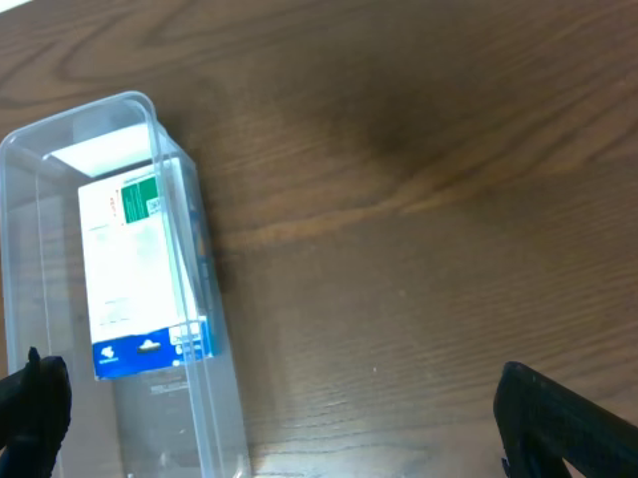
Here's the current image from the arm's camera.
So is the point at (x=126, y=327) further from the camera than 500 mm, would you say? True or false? false
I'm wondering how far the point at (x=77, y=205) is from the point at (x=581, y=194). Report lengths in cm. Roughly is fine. Approximately 42 cm.
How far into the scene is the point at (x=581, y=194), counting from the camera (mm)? Maybe 342 mm.
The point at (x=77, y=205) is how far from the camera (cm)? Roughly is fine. Estimated at 38 cm.
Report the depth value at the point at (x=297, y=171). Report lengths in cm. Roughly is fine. Its depth is about 38 cm.
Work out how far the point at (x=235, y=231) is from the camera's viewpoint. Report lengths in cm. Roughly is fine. Its depth is about 37 cm.
